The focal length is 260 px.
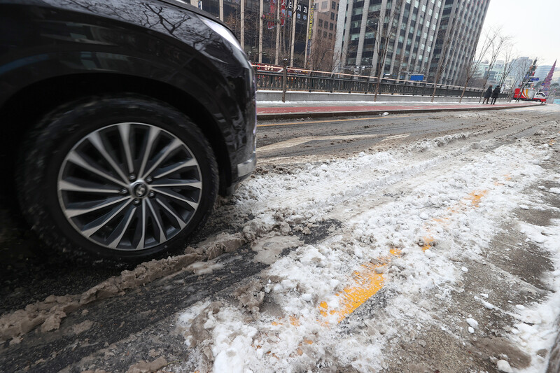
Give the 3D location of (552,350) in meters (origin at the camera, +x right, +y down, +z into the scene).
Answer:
(1.29, 0.78, 1.23)

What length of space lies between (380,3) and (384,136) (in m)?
78.3

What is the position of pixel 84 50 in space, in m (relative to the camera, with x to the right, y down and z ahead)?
(-0.96, -0.66, 1.27)

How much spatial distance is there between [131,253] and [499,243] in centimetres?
283

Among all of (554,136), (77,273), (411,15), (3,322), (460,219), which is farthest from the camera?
(411,15)

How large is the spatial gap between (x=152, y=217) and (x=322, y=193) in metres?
1.85

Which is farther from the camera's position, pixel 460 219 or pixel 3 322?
pixel 460 219

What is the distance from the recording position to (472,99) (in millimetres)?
32938

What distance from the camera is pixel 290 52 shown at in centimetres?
4900

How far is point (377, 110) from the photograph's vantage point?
39.1 ft

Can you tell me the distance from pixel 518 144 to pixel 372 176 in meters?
5.51

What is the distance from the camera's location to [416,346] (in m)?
1.27

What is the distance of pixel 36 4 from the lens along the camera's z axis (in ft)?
3.77

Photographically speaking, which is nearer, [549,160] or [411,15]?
[549,160]

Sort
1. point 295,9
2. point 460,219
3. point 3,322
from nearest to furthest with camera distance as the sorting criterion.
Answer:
1. point 3,322
2. point 460,219
3. point 295,9

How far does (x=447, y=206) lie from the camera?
110 inches

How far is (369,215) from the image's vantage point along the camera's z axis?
8.21 feet

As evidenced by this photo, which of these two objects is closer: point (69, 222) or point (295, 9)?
point (69, 222)

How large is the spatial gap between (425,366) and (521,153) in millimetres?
6337

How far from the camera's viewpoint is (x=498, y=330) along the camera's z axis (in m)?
1.39

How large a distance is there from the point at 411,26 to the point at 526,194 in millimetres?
87857

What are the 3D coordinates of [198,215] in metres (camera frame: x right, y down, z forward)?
(-0.56, 0.20, 1.79)

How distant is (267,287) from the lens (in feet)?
5.08
